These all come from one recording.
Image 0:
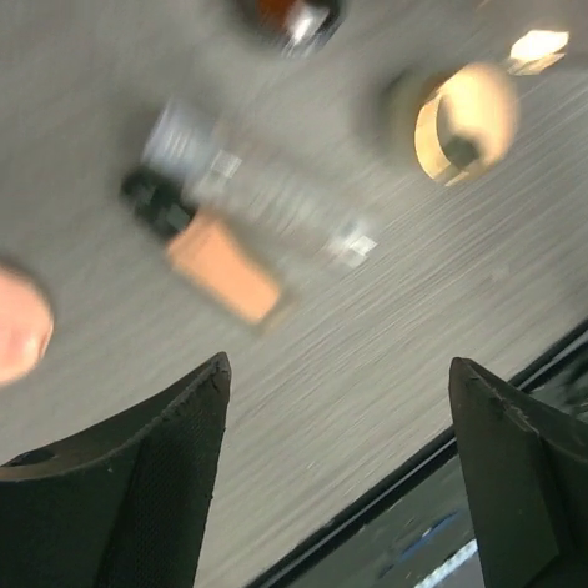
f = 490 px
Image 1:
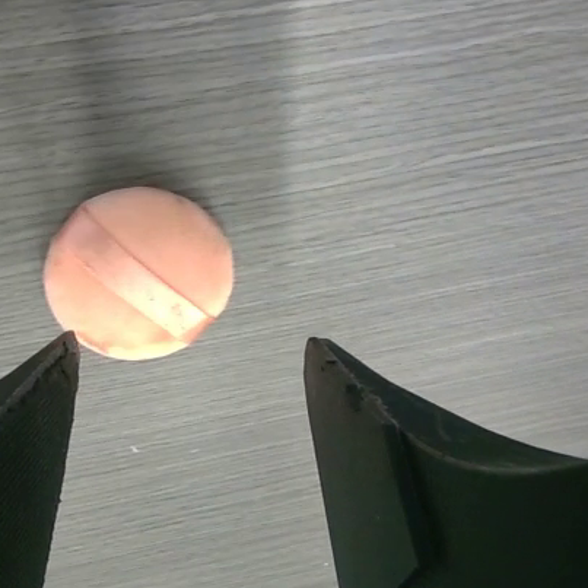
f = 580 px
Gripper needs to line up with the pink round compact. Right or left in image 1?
left
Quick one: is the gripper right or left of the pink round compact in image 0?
right
